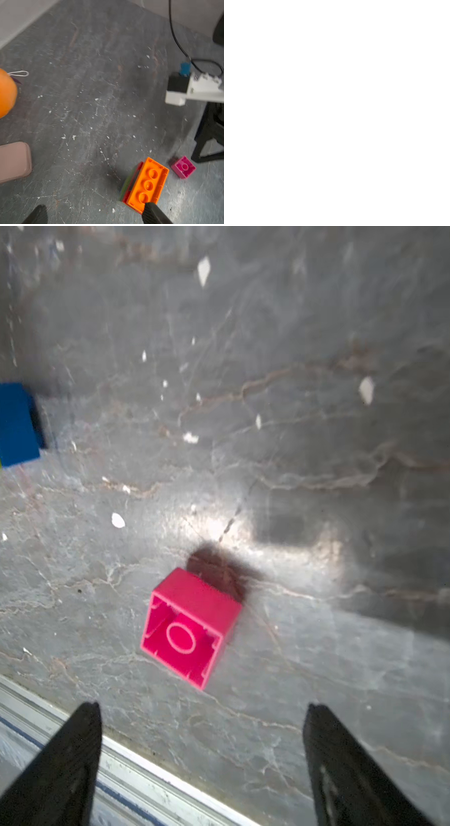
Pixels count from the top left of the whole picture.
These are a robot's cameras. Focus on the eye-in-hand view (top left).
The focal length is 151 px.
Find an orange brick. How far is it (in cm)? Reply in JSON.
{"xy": [147, 184], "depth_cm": 19.7}
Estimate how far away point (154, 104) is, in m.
0.386
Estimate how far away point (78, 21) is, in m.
0.500
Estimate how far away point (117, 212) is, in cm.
29.4
